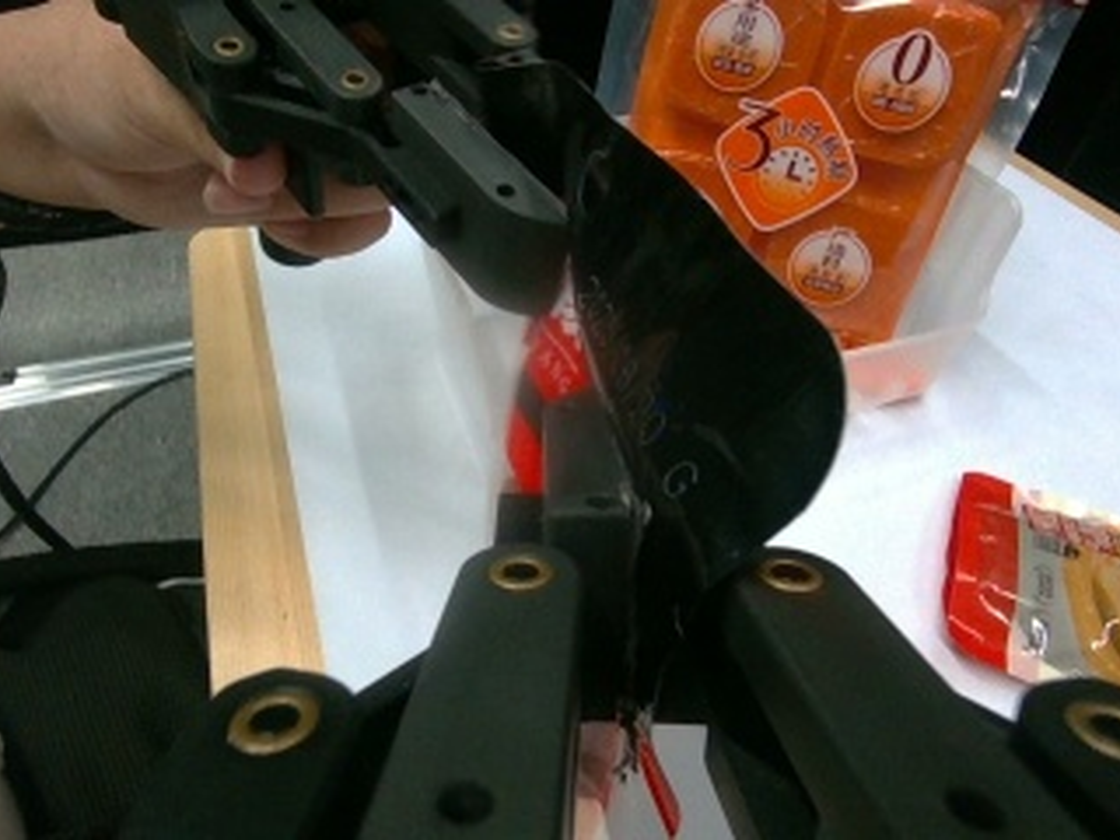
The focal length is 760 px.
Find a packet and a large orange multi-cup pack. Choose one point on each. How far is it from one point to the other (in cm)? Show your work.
Packet: at (1083, 596), depth ≈ 26.3 cm
Large orange multi-cup pack: at (817, 99), depth ≈ 31.9 cm
Difference across the image ≈ 20.9 cm
Depth difference = 31.9 - 26.3 = 5.6 cm
Distance = √(difference across the image² + depth difference²) = √(20.9² + 5.6²) = 21.6 cm
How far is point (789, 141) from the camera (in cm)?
32.9
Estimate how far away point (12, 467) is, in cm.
117.4
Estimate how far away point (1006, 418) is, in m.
0.35
